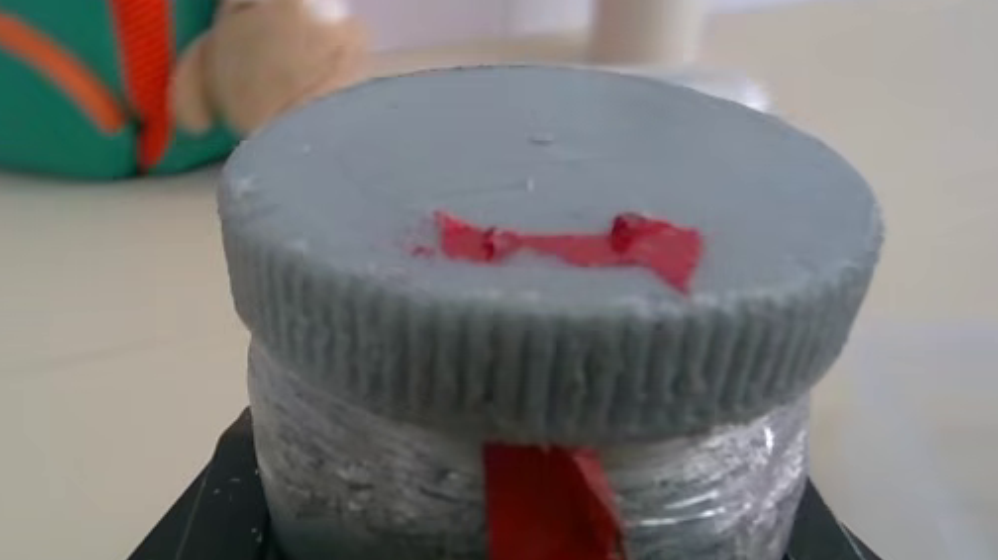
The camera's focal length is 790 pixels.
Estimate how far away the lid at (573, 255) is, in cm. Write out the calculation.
Physical size ~ 4.7 cm
Edge pixels: (224, 240), (871, 269)
Size in pixels = sqrt((871 - 224)**2 + (269 - 240)**2) = 648 px
Distance = focal length * physical size / size in pixels = 790 * 4.7 / 648 = 5.7 cm
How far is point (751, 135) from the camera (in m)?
0.07
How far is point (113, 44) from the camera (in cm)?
34.7
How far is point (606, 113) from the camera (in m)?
0.07
